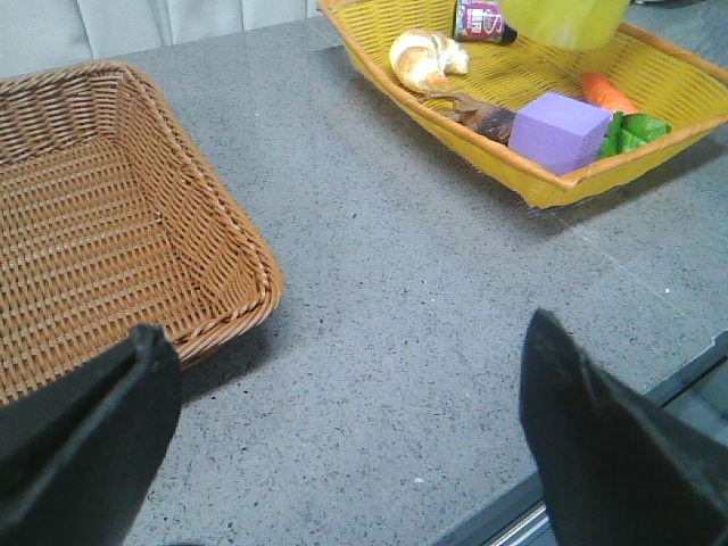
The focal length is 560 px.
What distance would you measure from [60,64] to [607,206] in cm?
60.5

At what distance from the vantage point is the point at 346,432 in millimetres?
336

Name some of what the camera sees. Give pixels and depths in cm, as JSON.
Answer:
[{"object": "desk", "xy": [387, 296], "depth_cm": 41.5}]

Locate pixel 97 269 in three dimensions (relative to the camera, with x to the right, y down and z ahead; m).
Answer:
(-0.192, 0.015, 0.403)

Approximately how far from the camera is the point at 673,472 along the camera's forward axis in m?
0.068

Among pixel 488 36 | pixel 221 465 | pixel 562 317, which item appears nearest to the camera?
pixel 221 465

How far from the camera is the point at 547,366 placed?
9.5 cm

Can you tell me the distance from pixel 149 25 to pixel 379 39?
0.274 m

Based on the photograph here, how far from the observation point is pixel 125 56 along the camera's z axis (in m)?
0.674

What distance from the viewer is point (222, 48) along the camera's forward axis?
0.699m

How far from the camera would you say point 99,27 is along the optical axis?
0.640 meters

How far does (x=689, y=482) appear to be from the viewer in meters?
0.066

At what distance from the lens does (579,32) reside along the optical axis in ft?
1.579

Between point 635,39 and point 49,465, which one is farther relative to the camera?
point 635,39

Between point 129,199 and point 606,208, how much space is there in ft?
1.345

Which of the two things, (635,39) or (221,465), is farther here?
(635,39)

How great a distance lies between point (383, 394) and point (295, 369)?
6.0 centimetres

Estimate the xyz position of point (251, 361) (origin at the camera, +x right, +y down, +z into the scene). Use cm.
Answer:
(-7.4, 7.5, 36.9)
